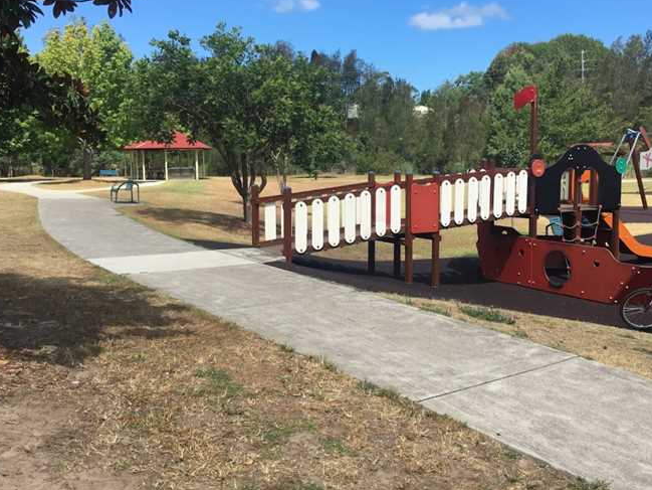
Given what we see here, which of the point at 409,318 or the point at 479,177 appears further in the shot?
the point at 479,177

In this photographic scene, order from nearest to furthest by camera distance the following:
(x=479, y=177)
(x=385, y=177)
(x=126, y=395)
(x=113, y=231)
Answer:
(x=126, y=395) < (x=479, y=177) < (x=113, y=231) < (x=385, y=177)

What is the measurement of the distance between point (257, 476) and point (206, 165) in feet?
197

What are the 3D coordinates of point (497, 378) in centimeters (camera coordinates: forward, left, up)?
(554, -148, -115)

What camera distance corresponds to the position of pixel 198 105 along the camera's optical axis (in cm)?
1873

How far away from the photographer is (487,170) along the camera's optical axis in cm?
1370

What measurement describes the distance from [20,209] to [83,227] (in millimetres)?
5825

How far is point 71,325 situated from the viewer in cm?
681

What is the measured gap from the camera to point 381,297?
360 inches

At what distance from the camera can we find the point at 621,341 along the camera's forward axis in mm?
7827

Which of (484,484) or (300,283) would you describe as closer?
(484,484)

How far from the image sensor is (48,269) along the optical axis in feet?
35.0

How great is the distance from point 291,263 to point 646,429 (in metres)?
8.59

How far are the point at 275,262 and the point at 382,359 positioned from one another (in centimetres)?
640

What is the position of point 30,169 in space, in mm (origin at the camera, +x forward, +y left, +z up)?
(57079, 25647, 6542)

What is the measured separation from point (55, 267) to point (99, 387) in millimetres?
6620

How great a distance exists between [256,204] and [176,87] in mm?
7345

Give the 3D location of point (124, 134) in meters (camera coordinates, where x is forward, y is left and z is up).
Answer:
(44.50, 13.71, 7.50)

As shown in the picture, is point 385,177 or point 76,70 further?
point 385,177

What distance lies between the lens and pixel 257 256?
12.9 m

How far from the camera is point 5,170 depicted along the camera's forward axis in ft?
175

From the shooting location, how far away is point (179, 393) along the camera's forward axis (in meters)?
4.87

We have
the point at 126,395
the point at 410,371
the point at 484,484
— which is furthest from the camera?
the point at 410,371
